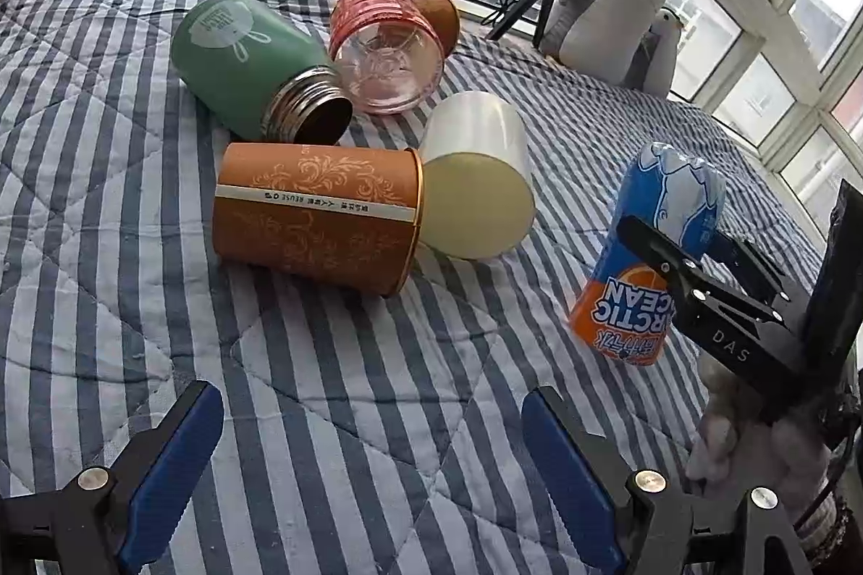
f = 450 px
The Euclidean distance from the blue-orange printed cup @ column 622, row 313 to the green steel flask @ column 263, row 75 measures 24cm.
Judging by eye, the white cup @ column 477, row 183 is 22cm from the camera.
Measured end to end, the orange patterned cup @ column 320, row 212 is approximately 8cm.
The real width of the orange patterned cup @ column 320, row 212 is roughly 6cm.
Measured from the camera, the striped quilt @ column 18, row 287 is 16cm away.
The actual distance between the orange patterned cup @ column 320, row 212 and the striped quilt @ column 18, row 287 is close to 15cm.
